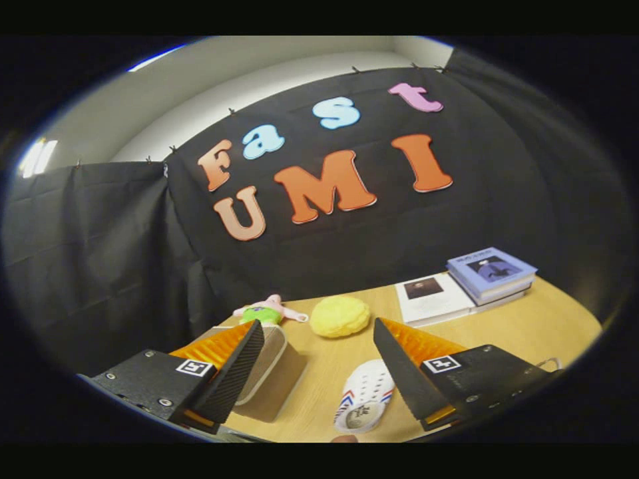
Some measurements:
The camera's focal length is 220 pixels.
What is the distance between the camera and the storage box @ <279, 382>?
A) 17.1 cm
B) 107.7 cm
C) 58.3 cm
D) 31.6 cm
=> D
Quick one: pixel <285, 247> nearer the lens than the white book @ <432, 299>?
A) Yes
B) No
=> B
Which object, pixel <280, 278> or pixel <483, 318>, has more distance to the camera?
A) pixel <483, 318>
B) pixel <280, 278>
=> B
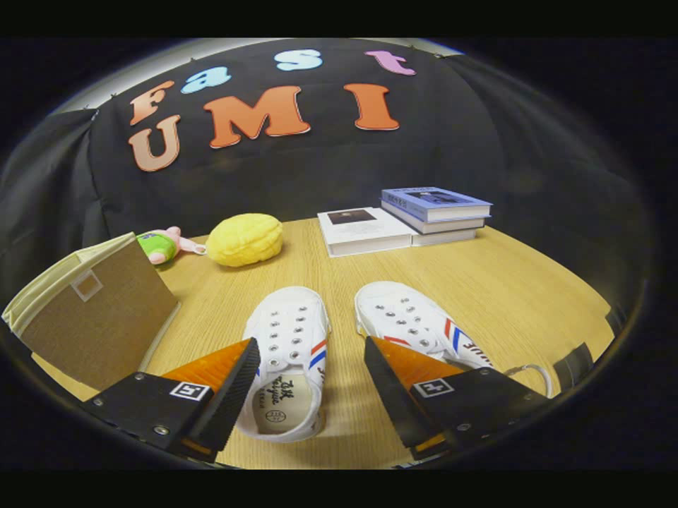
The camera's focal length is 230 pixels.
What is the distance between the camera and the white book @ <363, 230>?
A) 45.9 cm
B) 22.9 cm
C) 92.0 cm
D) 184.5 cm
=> A
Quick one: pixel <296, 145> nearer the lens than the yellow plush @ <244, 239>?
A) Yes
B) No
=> B
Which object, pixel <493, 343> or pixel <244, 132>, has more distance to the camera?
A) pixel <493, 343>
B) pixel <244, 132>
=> B
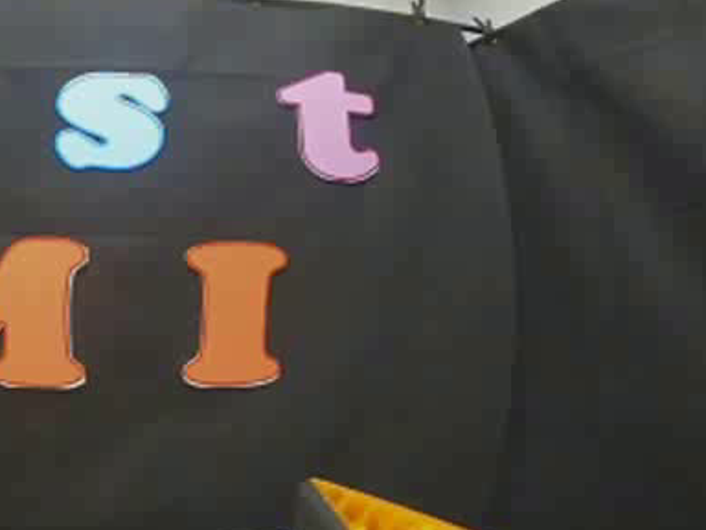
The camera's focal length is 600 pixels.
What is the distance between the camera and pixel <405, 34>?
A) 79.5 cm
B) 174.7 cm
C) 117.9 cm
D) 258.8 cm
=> C
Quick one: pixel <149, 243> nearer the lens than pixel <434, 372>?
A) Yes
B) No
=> A
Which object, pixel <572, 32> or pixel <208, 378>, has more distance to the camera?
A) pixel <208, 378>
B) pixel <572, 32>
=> B
